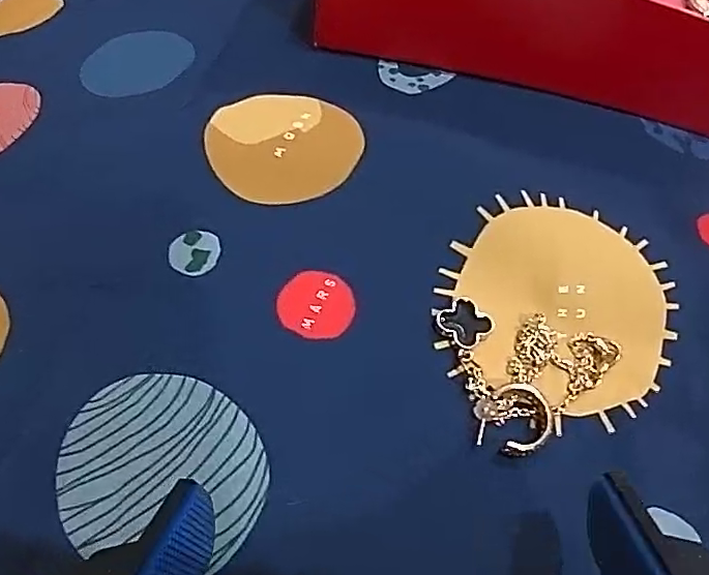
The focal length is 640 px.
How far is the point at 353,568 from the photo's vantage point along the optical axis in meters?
0.122

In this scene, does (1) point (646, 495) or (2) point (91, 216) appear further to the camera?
(2) point (91, 216)

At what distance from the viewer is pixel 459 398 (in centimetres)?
14.7

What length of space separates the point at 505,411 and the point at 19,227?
140 mm

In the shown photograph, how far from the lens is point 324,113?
19.5 cm

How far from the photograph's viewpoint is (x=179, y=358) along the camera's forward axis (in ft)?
0.475

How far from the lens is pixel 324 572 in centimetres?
12.1

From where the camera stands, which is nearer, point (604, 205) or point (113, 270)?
point (113, 270)

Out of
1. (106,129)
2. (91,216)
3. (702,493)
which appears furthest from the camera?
(106,129)

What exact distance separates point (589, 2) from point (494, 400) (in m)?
0.132

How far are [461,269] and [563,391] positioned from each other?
4.2 cm

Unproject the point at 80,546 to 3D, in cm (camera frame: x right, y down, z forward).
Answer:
(-5.8, 5.3, 11.7)

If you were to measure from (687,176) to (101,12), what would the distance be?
234 millimetres

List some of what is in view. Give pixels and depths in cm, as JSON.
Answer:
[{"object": "planet-print bedspread", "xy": [148, 302], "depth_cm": 15.3}]

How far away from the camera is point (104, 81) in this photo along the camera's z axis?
20.1cm

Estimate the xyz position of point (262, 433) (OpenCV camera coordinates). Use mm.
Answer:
(-21, 32, 137)

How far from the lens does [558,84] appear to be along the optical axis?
0.213m

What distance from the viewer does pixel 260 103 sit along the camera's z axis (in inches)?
7.75
